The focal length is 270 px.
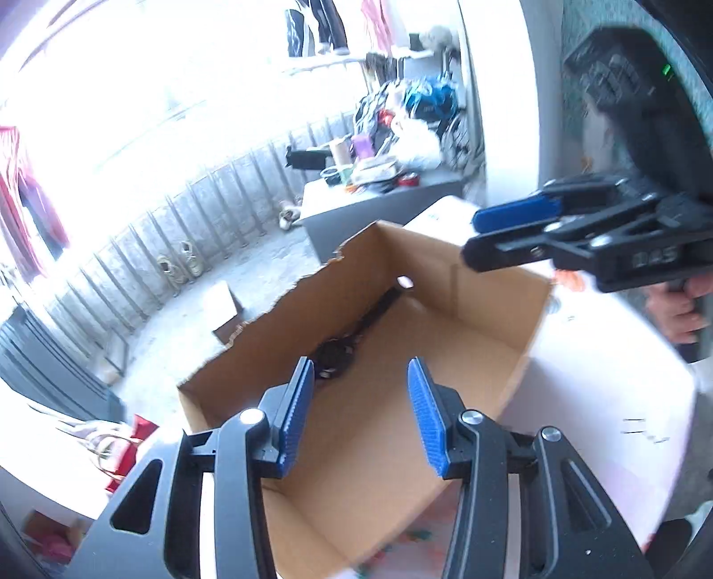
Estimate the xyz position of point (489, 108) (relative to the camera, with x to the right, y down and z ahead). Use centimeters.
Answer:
(57.6, -82.7, 87.4)

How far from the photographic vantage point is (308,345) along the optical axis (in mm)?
374

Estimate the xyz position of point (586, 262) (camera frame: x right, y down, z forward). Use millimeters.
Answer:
(105, -17, 92)

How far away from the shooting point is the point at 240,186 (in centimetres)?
169.3

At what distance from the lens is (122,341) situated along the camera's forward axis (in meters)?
1.504

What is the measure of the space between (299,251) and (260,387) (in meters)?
1.402

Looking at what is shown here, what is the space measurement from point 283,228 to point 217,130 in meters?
0.877

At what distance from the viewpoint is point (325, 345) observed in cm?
38.5

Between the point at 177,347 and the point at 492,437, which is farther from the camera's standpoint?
the point at 177,347

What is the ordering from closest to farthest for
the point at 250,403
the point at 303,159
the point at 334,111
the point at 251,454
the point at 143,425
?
the point at 251,454 → the point at 250,403 → the point at 143,425 → the point at 303,159 → the point at 334,111

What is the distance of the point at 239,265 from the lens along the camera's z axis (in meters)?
1.758

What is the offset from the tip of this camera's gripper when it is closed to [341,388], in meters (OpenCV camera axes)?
(-0.019, 0.086, 0.226)

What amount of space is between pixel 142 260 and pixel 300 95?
161.8 centimetres

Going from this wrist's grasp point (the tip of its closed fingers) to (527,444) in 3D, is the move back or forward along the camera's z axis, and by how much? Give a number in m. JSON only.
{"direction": "back", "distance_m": 0.065}

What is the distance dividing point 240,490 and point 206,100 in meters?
2.000

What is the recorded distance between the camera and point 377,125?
3.967ft

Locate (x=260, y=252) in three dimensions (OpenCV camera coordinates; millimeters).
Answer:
(-660, -324, 1805)

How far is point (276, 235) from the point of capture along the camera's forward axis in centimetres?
190.8

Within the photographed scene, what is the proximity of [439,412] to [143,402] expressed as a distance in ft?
5.595

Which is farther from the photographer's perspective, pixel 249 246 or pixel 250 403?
pixel 249 246

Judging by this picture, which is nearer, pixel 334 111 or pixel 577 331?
pixel 577 331

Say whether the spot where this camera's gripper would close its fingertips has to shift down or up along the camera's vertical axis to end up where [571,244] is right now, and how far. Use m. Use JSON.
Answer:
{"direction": "up", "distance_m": 0.061}

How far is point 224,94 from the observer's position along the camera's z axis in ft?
4.141

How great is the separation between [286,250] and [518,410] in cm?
165.8

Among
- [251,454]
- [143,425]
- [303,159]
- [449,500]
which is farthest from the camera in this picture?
[303,159]

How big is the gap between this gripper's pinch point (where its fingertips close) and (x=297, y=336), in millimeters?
241

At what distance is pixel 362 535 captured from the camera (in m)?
0.215
